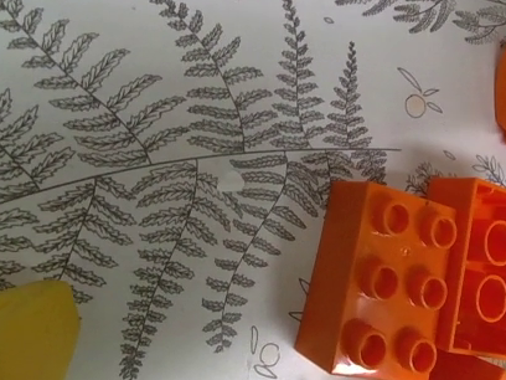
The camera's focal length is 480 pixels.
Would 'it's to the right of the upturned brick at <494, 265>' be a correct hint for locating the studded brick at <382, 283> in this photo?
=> No
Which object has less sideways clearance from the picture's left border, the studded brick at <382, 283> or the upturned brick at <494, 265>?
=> The studded brick
